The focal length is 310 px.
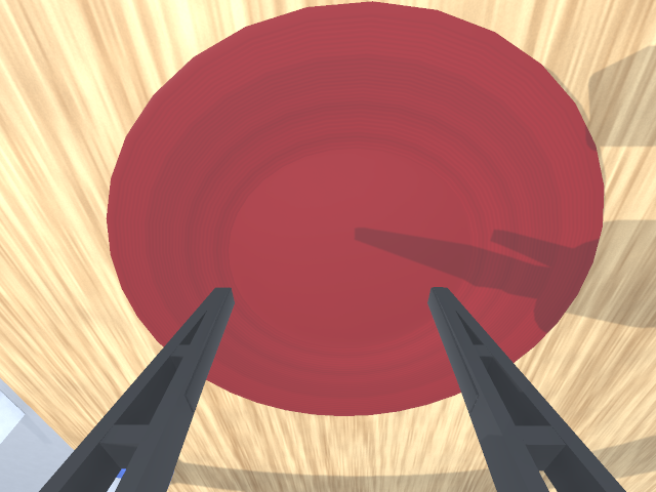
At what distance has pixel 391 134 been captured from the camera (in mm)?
130

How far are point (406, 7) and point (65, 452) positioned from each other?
2715mm

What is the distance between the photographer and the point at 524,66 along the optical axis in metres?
0.102

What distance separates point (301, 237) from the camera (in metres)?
0.160

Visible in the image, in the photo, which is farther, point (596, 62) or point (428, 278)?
point (428, 278)

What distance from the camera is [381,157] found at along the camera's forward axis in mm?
138

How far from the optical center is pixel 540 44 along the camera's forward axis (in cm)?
11.8

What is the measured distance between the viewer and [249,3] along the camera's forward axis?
0.112m

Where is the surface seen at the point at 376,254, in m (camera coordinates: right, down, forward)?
(0.026, 0.005, 0.166)

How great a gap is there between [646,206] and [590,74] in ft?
0.262

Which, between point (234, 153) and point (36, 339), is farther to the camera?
point (36, 339)

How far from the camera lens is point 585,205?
13.0 centimetres

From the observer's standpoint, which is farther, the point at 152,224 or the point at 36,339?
the point at 36,339

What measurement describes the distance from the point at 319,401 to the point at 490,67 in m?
0.210

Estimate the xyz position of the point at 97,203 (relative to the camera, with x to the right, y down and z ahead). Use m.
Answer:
(-0.116, -0.021, 0.154)

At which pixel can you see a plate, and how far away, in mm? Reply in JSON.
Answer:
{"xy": [356, 203], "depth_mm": 150}

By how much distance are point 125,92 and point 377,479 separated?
0.392 metres

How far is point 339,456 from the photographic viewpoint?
0.976ft
